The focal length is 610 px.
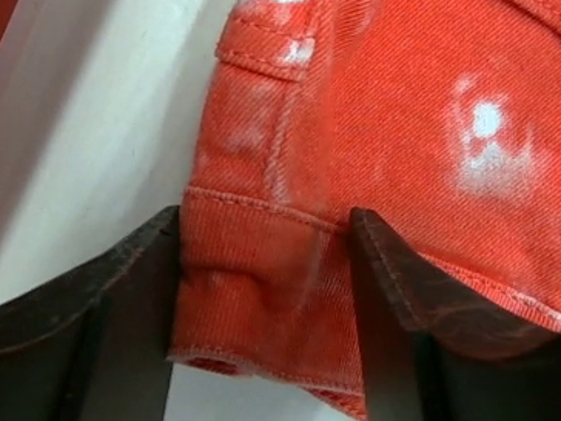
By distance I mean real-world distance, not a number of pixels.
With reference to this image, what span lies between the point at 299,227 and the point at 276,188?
11 mm

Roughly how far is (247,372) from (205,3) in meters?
0.088

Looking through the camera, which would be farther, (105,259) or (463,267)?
(463,267)

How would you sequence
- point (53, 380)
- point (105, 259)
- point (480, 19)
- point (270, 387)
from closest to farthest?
point (53, 380) < point (105, 259) < point (480, 19) < point (270, 387)

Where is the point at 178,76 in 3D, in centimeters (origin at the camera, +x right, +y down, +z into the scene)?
(-2.5, -3.3, 14.8)

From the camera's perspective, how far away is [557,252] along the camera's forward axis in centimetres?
15.2

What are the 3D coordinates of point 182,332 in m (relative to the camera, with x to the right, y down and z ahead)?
(-0.021, 0.027, 0.136)

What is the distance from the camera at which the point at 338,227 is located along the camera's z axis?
5.79 inches

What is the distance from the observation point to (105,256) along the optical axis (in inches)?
4.36

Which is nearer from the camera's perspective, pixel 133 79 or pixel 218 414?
pixel 133 79

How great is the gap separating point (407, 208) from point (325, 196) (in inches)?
0.86

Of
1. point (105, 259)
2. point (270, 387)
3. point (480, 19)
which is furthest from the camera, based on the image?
point (270, 387)

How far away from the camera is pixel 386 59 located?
14.2 cm

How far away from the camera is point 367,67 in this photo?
143 mm

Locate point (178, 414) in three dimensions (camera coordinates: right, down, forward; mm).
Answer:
(-29, 57, 177)

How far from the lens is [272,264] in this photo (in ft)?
0.457

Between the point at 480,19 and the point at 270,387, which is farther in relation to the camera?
the point at 270,387

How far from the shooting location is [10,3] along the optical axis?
139 millimetres

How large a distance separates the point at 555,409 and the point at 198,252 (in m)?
0.102

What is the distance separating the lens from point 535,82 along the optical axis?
14.4 centimetres

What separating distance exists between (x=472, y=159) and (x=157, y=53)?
8.2cm

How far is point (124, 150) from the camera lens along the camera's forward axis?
0.154 metres

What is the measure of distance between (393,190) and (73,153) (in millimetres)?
82
